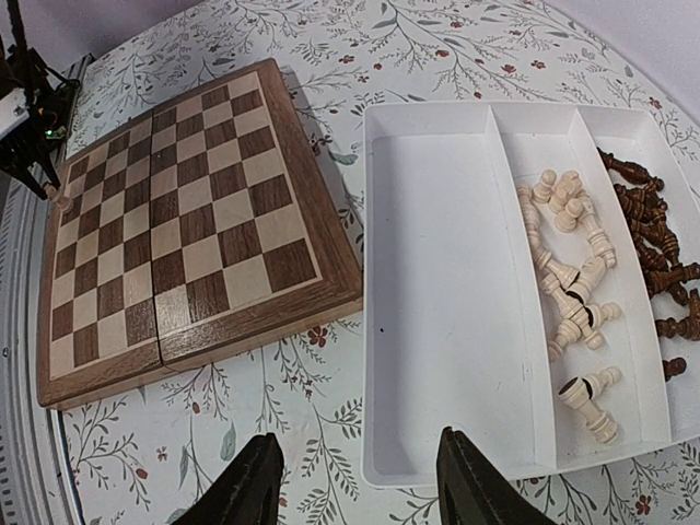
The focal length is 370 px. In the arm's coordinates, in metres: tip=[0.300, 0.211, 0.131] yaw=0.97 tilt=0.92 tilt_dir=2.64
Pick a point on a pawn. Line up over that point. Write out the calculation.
Pawn: at (543, 188)
Going straight down, the gripper lands at: (381, 442)
Offset right in the image ≈ 0.131 m
Offset up in the image ≈ 0.164 m
Image right, in the arm's axes = (cos(yaw), sin(yaw)) = (cos(0.97), sin(0.97)) = (0.565, 0.825)
Image up, in the arm's axes = (-sin(yaw), cos(yaw)) = (-0.825, 0.565)
Move = offset right × image right + offset up × image up = 0.131 × (0.565, 0.825) + 0.164 × (-0.825, 0.565) = (-0.061, 0.201) m
New position = tip + move = (0.300, 0.211) + (-0.061, 0.201) = (0.239, 0.412) m
Length of the move = √((-0.061)² + 0.201²) = 0.210 m
Already lined up (within 0.02 m)? 0.210 ≥ 0.02, so no
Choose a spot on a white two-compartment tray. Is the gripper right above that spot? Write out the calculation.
White two-compartment tray: at (461, 322)
Going straight down, the gripper lands at: (381, 442)
Offset right in the image ≈ 0.054 m
Offset up in the image ≈ 0.072 m
Image right, in the arm's axes = (cos(yaw), sin(yaw)) = (cos(0.97), sin(0.97)) = (0.565, 0.825)
Image up, in the arm's axes = (-sin(yaw), cos(yaw)) = (-0.825, 0.565)
Move = offset right × image right + offset up × image up = 0.054 × (0.565, 0.825) + 0.072 × (-0.825, 0.565) = (-0.029, 0.085) m
New position = tip + move = (0.300, 0.211) + (-0.029, 0.085) = (0.271, 0.296) m
Length of the move = √((-0.029)² + 0.085²) = 0.090 m
Lined up (within 0.02 m)? 0.090 ≥ 0.02, so no
